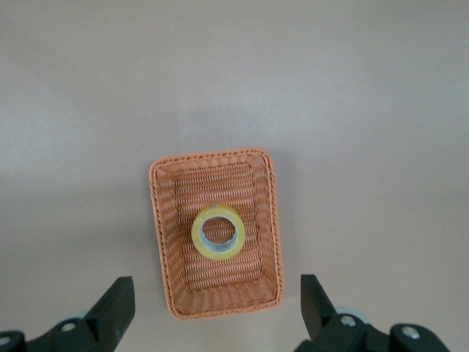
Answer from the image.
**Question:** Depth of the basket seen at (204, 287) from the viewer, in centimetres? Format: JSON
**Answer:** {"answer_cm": 64.5}

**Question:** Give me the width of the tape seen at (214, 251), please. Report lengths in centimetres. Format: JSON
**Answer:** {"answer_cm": 10.8}

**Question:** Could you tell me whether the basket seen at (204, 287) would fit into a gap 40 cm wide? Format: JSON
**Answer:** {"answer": true}

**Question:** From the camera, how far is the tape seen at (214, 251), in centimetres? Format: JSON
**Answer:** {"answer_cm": 59.2}

